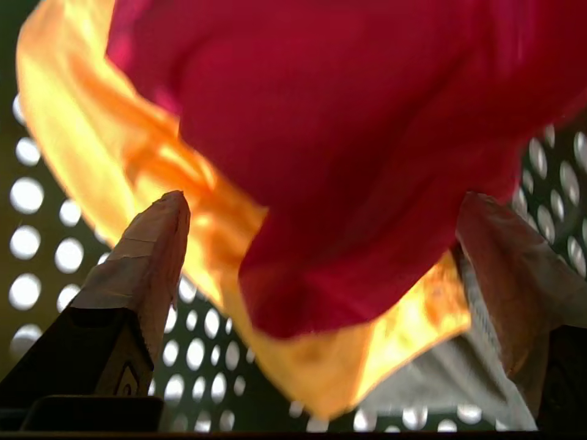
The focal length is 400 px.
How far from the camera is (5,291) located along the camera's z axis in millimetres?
174

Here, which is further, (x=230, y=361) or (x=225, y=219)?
(x=230, y=361)

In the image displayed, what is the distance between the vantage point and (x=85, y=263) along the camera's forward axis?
21.0 centimetres

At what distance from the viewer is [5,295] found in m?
0.174

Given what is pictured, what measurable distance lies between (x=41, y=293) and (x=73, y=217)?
0.138 ft

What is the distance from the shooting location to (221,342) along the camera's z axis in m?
0.302

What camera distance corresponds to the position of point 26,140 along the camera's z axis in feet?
0.621

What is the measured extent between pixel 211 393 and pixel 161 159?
19.3 centimetres

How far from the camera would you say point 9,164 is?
0.184m

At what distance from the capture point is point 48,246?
0.638 feet

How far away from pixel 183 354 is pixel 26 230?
0.133 meters

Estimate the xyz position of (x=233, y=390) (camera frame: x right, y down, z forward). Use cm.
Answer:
(-4.6, 13.1, 29.8)

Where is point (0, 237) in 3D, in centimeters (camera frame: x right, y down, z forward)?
(-13.5, 0.8, 17.7)

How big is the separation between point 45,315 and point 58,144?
84 millimetres

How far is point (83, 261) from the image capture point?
0.684ft

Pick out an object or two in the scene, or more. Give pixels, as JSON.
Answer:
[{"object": "red garment", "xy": [364, 134]}]

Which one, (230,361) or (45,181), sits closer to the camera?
(45,181)
